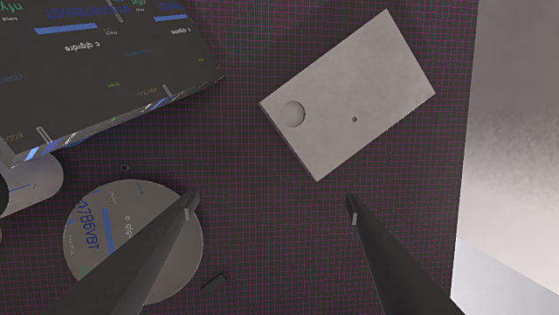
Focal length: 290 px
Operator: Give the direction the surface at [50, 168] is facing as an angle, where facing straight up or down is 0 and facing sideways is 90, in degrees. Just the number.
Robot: 90
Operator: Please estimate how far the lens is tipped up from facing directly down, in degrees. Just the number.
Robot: 11
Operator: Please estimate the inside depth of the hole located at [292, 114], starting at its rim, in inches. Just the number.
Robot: 0.5
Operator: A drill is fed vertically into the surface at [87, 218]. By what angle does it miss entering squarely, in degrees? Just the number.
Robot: 28
